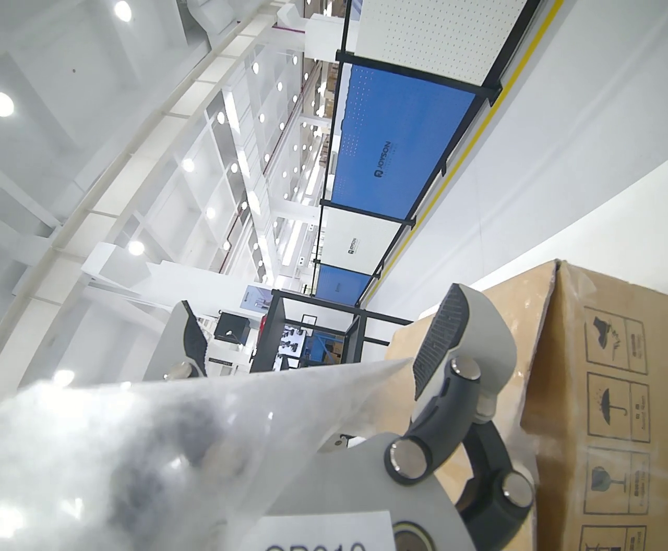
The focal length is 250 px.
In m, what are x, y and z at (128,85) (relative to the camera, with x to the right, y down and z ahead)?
(-2.996, -2.882, 3.518)

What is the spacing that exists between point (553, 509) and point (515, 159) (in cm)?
173.2

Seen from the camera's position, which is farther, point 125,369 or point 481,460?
point 125,369

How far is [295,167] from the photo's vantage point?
5.57 m

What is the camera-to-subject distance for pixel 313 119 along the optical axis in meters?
5.59

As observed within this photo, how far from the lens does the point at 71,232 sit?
3.00 metres

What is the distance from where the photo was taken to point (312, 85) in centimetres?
563.9

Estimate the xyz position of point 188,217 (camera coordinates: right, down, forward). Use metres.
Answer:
(-2.521, -1.029, 4.534)

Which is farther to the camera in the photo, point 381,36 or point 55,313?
point 55,313

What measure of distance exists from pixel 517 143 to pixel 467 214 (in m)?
0.53

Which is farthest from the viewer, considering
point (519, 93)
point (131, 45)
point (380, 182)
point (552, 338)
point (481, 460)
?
point (131, 45)

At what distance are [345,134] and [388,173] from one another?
52.3cm

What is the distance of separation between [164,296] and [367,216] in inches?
112.09

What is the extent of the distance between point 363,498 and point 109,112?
204.14 inches

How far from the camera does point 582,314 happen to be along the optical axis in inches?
5.42

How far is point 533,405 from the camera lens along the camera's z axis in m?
0.14

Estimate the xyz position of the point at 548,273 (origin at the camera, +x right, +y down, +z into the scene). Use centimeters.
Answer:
(14.3, -0.1, 15.6)

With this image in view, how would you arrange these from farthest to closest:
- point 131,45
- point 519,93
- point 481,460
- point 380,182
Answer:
1. point 131,45
2. point 380,182
3. point 519,93
4. point 481,460

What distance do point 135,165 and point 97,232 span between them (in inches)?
43.75

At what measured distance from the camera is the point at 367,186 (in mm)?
2438

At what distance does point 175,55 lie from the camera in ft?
13.25

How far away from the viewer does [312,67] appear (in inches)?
220.83

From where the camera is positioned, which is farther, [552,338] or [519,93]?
[519,93]
